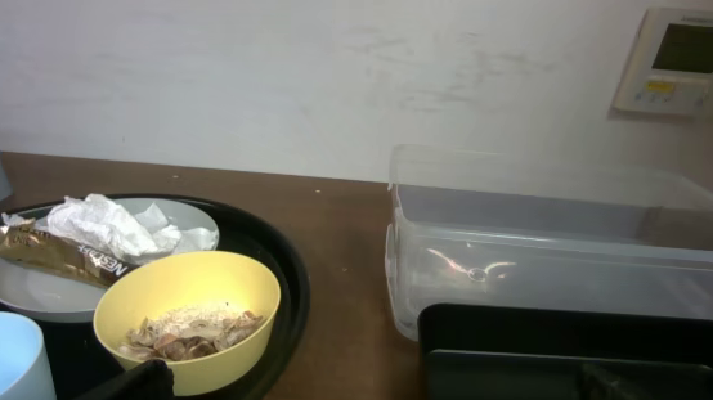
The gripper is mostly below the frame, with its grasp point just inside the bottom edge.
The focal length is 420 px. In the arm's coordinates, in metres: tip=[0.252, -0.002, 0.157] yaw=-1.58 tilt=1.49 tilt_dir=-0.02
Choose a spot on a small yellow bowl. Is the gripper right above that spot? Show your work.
Small yellow bowl: at (209, 275)
Where the gripper would land: below the image
Gap right in the image ≈ -0.119 m
Gap up in the image ≈ 0.208 m
Image right, in the arm's axes = (cos(yaw), sin(yaw)) = (cos(-1.58), sin(-1.58)) = (-0.009, -1.000)
Image up, in the arm's axes = (-sin(yaw), cos(yaw)) = (1.000, -0.009)
Move = gap right * image right + gap up * image up = -0.119 * (-0.009, -1.000) + 0.208 * (1.000, -0.009) = (0.209, 0.117) m
Goal = tip + move = (0.252, -0.002) + (0.209, 0.117) = (0.461, 0.115) m
Distance to move = sqrt(0.209^2 + 0.117^2) = 0.240 m
Lined up (within 0.02 m)? 0.240 >= 0.02, so no
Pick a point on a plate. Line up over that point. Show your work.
Plate: at (52, 297)
Where the gripper would land: below the image
Gap right in the image ≈ -0.253 m
Gap up in the image ≈ 0.207 m
Image right, in the arm's axes = (cos(yaw), sin(yaw)) = (cos(-1.58), sin(-1.58)) = (-0.009, -1.000)
Image up, in the arm's axes = (-sin(yaw), cos(yaw)) = (1.000, -0.009)
Move = gap right * image right + gap up * image up = -0.253 * (-0.009, -1.000) + 0.207 * (1.000, -0.009) = (0.209, 0.251) m
Goal = tip + move = (0.252, -0.002) + (0.209, 0.251) = (0.461, 0.249) m
Distance to move = sqrt(0.209^2 + 0.251^2) = 0.327 m
Lined up before moving (within 0.02 m)? 0.327 >= 0.02, so no
